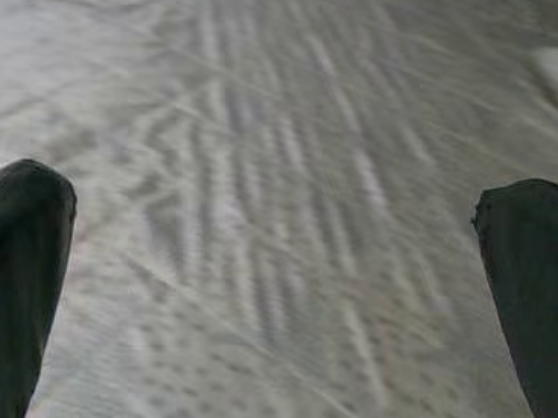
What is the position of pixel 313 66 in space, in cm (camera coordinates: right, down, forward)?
(4.3, -17.8, 77.4)

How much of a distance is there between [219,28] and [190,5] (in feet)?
0.234

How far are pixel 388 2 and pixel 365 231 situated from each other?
0.507 m

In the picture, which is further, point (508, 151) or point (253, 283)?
point (508, 151)

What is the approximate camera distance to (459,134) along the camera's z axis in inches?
28.23

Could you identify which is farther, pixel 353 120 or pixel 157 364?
pixel 353 120

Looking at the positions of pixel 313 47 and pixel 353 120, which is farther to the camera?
pixel 313 47

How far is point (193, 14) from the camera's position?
0.828 meters

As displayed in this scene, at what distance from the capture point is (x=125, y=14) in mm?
802

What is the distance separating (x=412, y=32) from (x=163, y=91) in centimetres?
39.3

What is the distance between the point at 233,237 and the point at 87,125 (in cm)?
20.9

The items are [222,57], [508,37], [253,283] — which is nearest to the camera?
[253,283]

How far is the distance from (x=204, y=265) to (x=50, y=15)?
45.7 centimetres

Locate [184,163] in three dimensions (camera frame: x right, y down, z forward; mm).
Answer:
(-93, -44, 603)

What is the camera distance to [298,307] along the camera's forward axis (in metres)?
0.499

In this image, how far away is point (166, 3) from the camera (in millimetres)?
839

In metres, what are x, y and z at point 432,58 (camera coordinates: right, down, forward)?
(0.203, -0.201, 0.837)

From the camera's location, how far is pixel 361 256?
550 mm

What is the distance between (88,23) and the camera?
2.534 ft

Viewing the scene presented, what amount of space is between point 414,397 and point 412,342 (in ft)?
0.152

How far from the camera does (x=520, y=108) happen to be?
0.778 m

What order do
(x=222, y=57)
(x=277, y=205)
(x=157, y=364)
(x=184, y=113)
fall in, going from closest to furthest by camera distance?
1. (x=157, y=364)
2. (x=277, y=205)
3. (x=184, y=113)
4. (x=222, y=57)

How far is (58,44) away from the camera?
0.727m
